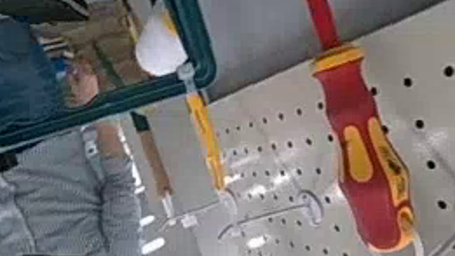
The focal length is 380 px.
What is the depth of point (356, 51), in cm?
16.8
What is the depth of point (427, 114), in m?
0.24
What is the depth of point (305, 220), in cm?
39.5
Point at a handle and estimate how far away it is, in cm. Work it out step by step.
Pixel: (373, 171)
Endpoints: (326, 54), (401, 248)
Apparent span = sqrt((401 - 326)**2 + (248 - 54)**2) = 208 px
Physical span ~ 9.5 cm
Distance from the camera = focal length * physical span / apparent span = 380 * 9.5 / 208 = 17.4 cm
